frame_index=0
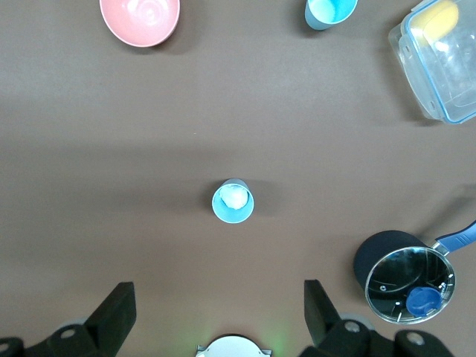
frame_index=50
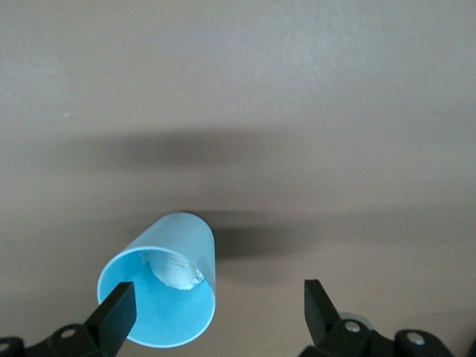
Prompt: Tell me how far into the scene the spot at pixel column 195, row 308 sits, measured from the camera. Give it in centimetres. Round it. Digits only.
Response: 21

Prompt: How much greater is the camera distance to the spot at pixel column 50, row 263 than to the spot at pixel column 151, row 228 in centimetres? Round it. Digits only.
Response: 5

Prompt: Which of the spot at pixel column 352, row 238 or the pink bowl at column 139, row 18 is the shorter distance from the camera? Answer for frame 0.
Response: pink bowl at column 139, row 18

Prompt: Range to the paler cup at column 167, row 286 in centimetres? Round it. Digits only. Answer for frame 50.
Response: 24

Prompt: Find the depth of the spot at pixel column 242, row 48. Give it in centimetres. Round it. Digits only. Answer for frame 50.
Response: 21

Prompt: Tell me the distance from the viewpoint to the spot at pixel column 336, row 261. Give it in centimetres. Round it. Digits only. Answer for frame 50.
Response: 26

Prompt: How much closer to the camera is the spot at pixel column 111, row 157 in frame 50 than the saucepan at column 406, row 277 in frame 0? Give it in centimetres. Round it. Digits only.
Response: 37

